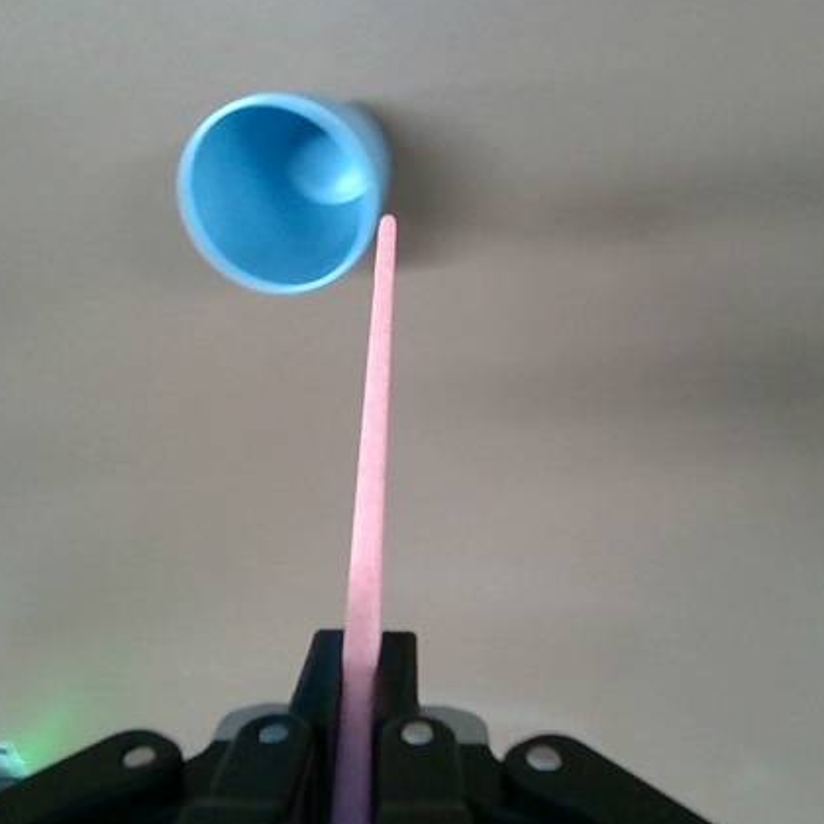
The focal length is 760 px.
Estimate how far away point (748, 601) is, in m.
0.495
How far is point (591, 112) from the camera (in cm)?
37.2
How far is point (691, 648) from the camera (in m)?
0.517
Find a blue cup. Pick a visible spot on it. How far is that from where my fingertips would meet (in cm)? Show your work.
Where the fingertips would meet: at (369, 677), depth ≈ 16.4 cm
Blue cup: at (285, 171), depth ≈ 38.7 cm
Forward = object depth - fingertip depth = 38.7 - 16.4 = 22.3 cm
Right of the fingertips ≈ -5.7 cm
Down from the fingertips ≈ -17.7 cm
Total distance = √(forward² + right² + down²) = √(22.3² + (-5.7)² + (-17.7)²) = 29.0 cm
